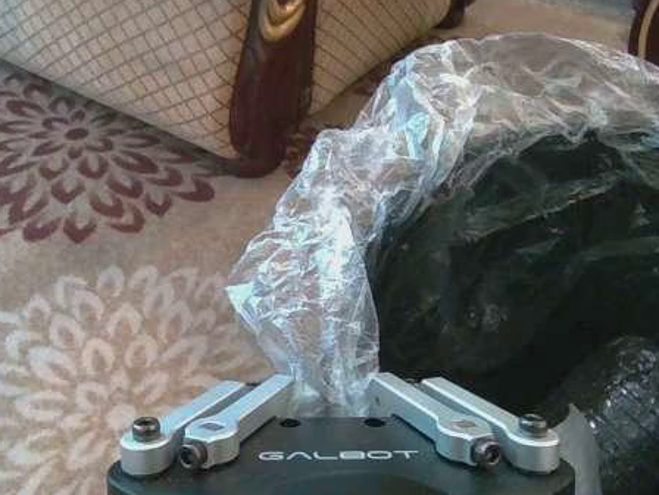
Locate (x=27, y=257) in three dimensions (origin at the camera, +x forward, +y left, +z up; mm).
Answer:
(743, 400, -13)

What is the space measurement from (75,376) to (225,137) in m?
0.384

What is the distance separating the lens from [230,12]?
73.3 centimetres

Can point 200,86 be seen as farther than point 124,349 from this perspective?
Yes

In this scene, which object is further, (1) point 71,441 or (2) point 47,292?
(2) point 47,292

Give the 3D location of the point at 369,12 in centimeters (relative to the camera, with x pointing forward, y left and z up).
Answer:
(101.7, -7.2, 41.3)

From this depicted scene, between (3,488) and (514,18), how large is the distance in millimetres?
1564

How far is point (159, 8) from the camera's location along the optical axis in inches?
30.61

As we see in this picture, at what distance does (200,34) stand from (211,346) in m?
0.411

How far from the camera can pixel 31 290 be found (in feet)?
2.302

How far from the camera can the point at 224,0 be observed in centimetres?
72.9

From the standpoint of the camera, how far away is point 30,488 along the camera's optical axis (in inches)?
20.67

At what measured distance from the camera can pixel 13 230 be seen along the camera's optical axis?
77.6 centimetres

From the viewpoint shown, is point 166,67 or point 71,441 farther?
point 166,67

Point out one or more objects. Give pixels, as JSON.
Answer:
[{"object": "bag", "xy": [405, 168]}]

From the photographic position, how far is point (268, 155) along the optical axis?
902mm

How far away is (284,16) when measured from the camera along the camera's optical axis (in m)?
0.755

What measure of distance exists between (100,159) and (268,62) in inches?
13.37
